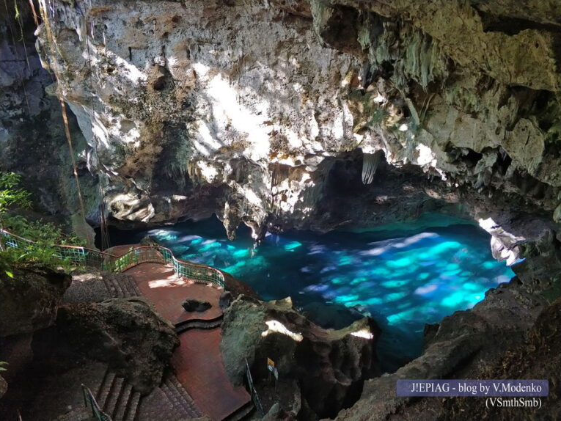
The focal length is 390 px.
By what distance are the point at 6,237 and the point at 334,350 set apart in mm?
10646

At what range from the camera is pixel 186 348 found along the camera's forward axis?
10880mm

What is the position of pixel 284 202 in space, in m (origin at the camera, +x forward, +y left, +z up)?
(17.22, -0.16, 0.37)

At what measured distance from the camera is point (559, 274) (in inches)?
413

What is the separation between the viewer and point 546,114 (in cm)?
665

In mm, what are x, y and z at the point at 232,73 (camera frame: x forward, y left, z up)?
(13600, 1665, 4775)

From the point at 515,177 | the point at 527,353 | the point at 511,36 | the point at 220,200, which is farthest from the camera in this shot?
the point at 220,200

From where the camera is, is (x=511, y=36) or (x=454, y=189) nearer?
(x=511, y=36)

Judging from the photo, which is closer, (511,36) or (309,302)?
(511,36)

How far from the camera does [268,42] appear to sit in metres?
12.4

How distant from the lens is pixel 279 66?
12758mm

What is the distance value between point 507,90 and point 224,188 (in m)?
14.7

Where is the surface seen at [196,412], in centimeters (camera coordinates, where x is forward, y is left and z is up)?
(897, 193, -465)

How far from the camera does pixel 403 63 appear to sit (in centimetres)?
807

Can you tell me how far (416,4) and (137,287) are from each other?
36.8 ft

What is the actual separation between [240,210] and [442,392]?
1337 centimetres

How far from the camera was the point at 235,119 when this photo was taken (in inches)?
579

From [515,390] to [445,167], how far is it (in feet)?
20.7

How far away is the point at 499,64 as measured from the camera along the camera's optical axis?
604 cm

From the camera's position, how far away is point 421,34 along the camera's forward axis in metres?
7.31

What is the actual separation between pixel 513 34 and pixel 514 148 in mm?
2796

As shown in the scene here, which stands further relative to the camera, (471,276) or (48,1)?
(471,276)

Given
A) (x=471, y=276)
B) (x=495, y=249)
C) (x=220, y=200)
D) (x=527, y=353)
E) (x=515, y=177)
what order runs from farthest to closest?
(x=220, y=200) > (x=471, y=276) > (x=495, y=249) > (x=515, y=177) > (x=527, y=353)
